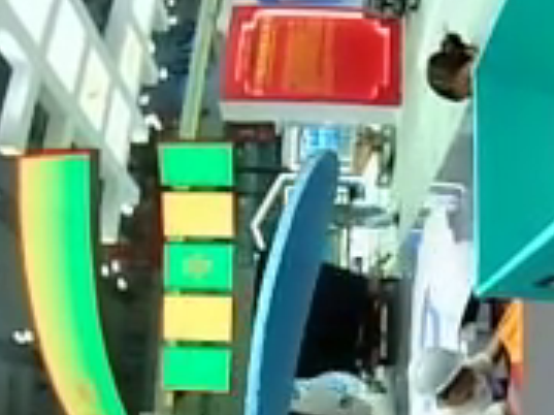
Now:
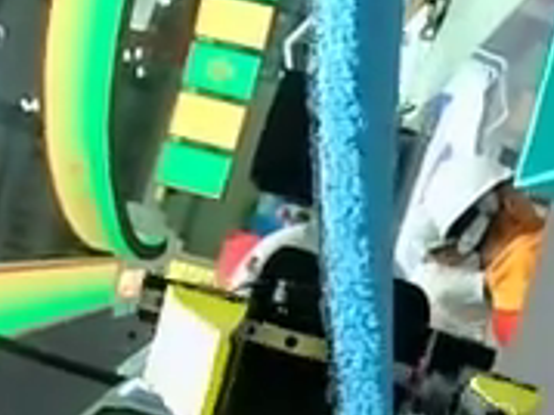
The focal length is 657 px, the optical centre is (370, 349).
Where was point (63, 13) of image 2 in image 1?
[34, 236]
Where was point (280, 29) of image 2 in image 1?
[243, 213]
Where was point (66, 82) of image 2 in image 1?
[52, 303]
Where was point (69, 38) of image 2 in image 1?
[46, 260]
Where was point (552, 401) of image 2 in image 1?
out of view
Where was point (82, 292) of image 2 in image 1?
out of view
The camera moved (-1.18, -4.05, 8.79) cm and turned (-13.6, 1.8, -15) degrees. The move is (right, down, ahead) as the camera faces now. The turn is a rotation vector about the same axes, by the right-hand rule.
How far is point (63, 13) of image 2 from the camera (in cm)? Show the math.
Match in image 1: (34, 236)
Lens distortion: too large to triangulate
Depth by eye ~ 628.0 cm
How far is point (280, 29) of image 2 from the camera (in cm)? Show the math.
Match in image 1: (243, 213)
Lens distortion: too large to triangulate
Depth by eye ~ 712.0 cm
